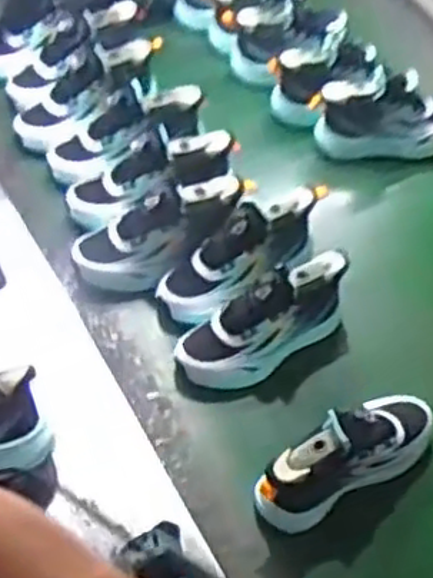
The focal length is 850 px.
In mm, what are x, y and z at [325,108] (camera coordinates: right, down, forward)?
(155, -256, 1221)

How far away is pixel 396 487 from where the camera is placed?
923 mm

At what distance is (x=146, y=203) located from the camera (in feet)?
3.423

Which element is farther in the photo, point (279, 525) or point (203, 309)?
point (203, 309)

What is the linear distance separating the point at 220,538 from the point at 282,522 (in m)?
0.066

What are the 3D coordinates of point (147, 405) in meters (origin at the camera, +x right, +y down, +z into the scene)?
(-0.080, 0.137, 0.988)

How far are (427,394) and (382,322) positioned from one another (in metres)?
0.110

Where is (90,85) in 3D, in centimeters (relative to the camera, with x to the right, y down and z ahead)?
(-17.7, -28.6, 122.6)

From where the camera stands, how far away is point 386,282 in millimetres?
1079

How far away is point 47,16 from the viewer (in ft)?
4.364

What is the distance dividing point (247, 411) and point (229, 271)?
0.570 feet

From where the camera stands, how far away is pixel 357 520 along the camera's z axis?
2.927ft

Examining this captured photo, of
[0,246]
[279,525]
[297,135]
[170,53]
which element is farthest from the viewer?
[170,53]

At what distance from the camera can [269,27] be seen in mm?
1317

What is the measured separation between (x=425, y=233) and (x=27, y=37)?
2.213ft

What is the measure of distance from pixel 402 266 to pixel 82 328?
41.6 centimetres

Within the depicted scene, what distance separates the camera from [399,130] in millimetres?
1211

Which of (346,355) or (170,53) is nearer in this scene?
(346,355)

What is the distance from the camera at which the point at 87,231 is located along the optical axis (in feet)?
3.668

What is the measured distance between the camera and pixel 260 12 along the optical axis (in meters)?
1.308

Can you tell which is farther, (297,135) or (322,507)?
(297,135)

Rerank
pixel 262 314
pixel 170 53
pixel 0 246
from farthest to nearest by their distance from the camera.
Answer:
pixel 170 53, pixel 0 246, pixel 262 314

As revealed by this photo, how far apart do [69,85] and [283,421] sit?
60.5 centimetres
